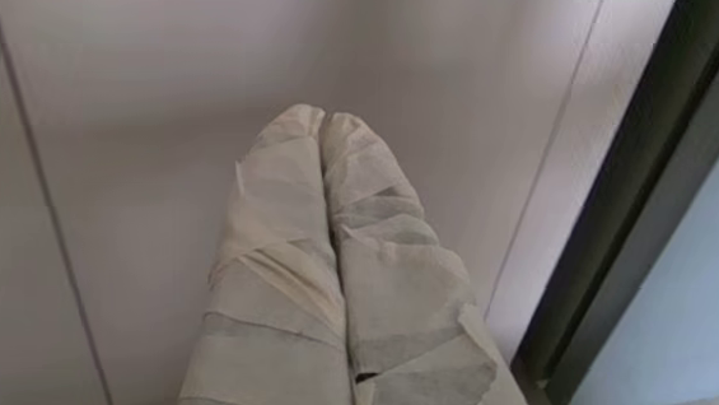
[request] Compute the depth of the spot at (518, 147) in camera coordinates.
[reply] From the viewpoint of this photo, the spot at (518, 147) is 32.1in away.
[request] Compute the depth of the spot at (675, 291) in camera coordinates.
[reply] From the viewpoint of this photo, the spot at (675, 291) is 36.8in away.
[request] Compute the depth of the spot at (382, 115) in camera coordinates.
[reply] From the viewpoint of this photo, the spot at (382, 115) is 28.6in away.
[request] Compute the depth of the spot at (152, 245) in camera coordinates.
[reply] From the viewpoint of this photo, the spot at (152, 245) is 30.6in away.
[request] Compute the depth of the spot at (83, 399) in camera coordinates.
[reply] From the viewpoint of this photo, the spot at (83, 399) is 38.4in away.
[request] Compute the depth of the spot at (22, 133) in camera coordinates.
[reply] From the viewpoint of this photo, the spot at (22, 133) is 24.4in away.
